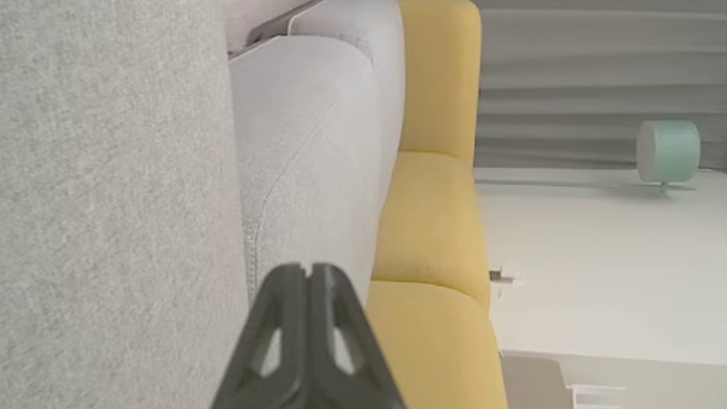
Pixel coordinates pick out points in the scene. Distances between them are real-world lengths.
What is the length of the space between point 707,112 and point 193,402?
12.798 feet

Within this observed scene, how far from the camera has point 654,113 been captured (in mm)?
3710

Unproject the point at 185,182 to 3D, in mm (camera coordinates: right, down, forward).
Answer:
(-75, -9, 287)

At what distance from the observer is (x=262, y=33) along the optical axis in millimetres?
1924

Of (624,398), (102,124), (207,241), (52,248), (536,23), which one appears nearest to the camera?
(52,248)

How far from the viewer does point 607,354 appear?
2025mm

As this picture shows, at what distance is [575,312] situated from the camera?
89.50 inches

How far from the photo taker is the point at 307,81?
110.3 cm

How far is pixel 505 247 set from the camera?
2767 mm

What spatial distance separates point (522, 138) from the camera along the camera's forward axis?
3802 millimetres

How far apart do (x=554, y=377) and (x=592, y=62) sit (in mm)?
2175

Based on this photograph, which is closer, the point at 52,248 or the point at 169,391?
the point at 52,248

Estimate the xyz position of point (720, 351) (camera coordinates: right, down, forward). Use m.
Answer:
(1.033, 0.430, 2.045)

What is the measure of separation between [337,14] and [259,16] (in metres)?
0.224

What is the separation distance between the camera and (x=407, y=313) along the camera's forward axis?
161.7cm

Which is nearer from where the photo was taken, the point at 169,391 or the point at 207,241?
the point at 169,391

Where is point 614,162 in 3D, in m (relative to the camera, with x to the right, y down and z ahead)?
(1.344, -0.216, 3.802)

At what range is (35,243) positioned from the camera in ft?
0.584

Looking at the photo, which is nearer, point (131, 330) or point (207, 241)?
point (131, 330)

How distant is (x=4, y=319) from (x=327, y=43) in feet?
4.516

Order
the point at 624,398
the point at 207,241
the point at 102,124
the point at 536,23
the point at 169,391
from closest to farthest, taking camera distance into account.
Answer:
the point at 102,124, the point at 169,391, the point at 207,241, the point at 624,398, the point at 536,23

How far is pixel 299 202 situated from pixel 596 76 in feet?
10.696

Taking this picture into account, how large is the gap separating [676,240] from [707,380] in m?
0.952
